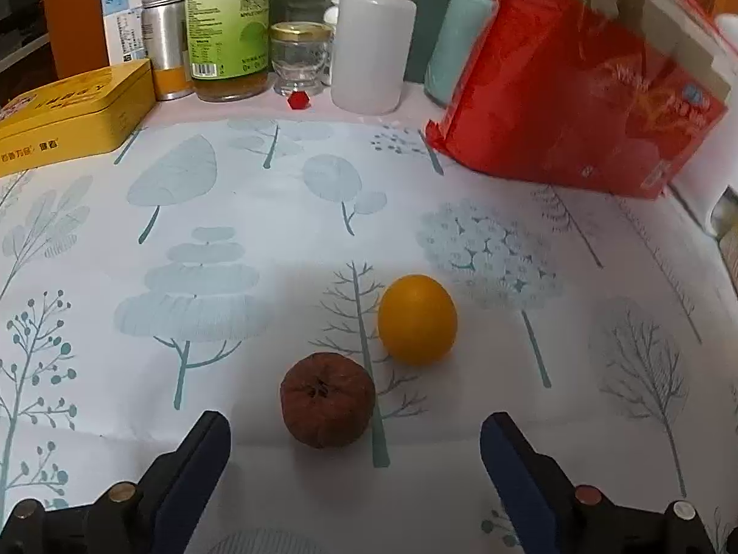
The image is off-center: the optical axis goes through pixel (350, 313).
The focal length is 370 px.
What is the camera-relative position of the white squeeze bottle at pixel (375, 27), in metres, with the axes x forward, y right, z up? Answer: 0.221, 0.019, 0.221
